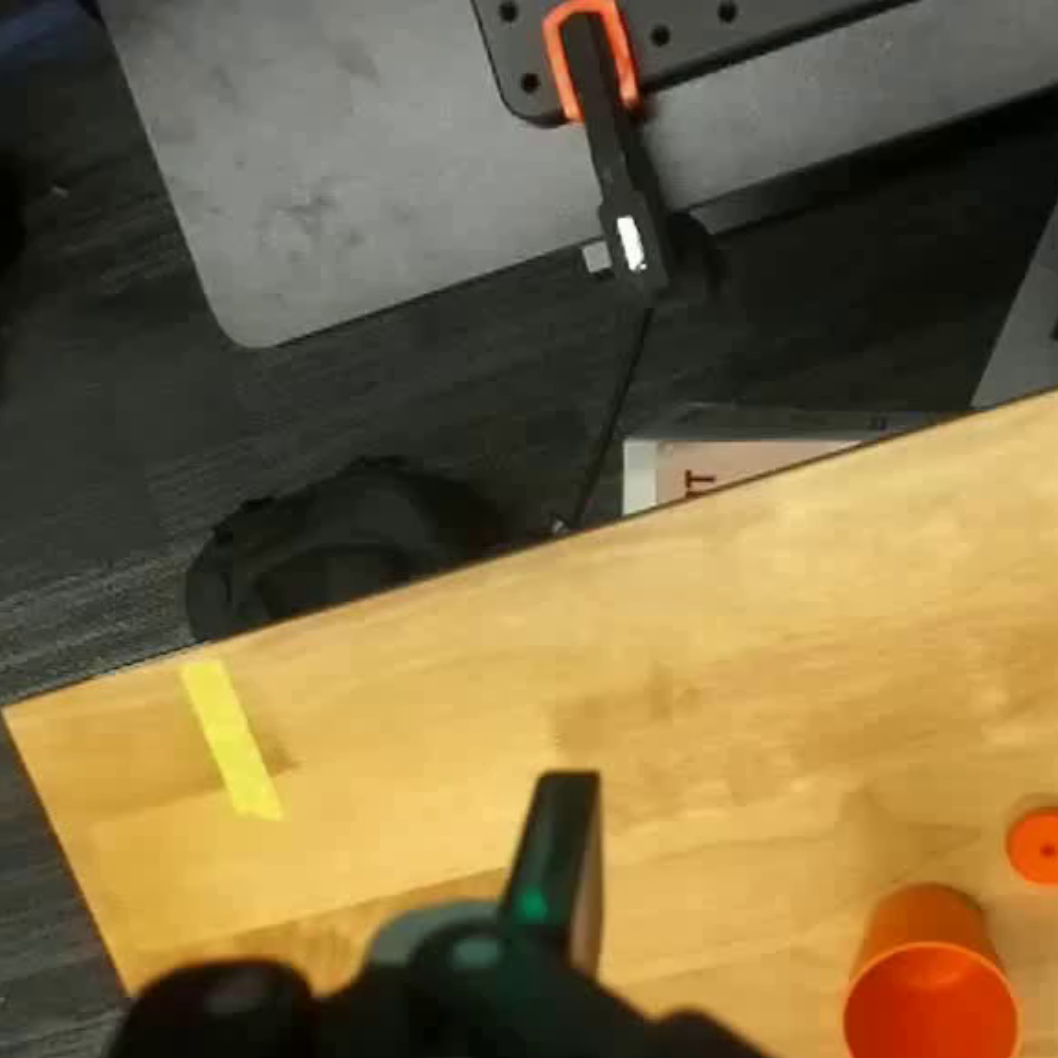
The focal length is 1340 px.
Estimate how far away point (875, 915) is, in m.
0.636
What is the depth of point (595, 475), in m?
1.399
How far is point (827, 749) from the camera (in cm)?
63.7
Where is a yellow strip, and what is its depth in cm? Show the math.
Pixel: (217, 708)
Opposite edges: (198, 661), (263, 818)
Span in the image = √((263 - 198)² + (818 - 661)²) = 170 px
Physical span ≈ 8.7 cm
Distance from the camera = focal length × physical span / span in the image = 1340 × 8.7 / 170 = 68.6 cm
